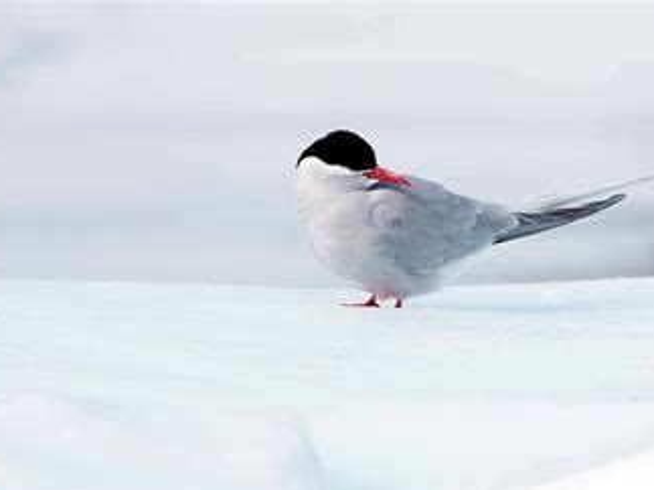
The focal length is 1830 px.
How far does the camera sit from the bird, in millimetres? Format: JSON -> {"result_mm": 1406}
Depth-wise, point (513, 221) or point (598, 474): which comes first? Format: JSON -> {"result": "point (598, 474)"}
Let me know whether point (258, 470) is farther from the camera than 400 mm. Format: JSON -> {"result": true}
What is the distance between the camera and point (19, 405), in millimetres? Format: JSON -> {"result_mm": 931}
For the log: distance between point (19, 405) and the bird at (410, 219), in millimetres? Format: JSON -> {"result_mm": 535}
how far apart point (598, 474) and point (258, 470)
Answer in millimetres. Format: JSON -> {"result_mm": 176}
